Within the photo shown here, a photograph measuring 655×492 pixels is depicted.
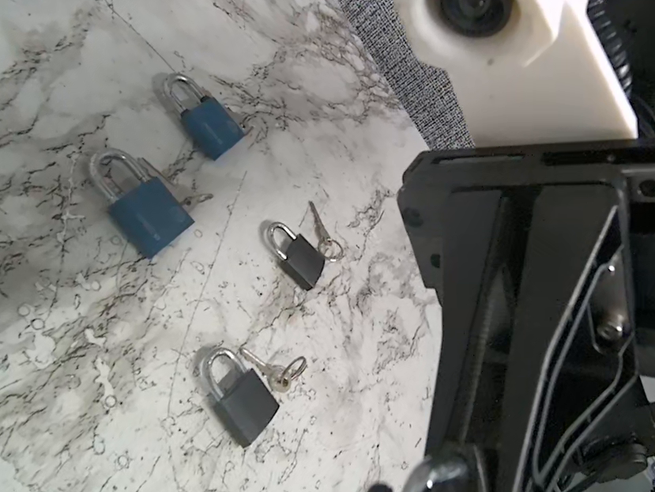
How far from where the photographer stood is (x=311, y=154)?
1.579 ft

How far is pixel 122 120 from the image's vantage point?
35.2 cm

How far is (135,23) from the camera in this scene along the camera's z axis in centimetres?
39.7

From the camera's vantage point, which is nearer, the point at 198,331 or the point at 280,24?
the point at 198,331

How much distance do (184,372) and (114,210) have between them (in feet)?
0.30

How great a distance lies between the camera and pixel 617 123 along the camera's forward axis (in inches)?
5.59

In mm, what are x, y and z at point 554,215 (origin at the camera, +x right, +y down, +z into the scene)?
(61, -8, 135)

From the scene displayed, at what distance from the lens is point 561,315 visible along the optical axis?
0.12m

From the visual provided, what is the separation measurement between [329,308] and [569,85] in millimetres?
298

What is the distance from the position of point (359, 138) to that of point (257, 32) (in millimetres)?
139

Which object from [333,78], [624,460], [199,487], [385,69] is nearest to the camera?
[199,487]

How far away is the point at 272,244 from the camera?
39.1 cm

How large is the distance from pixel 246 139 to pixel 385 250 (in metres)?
0.16

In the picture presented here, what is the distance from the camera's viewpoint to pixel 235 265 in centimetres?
36.7

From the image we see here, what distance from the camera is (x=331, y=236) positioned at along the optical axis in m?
0.45

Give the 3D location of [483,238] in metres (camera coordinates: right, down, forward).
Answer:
(0.044, -0.002, 0.143)

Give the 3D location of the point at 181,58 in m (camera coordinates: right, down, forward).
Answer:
(-0.107, -0.133, 0.414)

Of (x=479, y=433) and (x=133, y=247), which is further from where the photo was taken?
(x=133, y=247)

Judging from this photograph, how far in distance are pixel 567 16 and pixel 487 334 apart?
0.248ft

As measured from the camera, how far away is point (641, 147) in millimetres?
141

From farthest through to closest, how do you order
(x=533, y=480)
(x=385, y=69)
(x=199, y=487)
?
(x=385, y=69)
(x=199, y=487)
(x=533, y=480)

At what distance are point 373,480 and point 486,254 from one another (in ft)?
0.90

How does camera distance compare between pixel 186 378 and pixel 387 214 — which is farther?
pixel 387 214
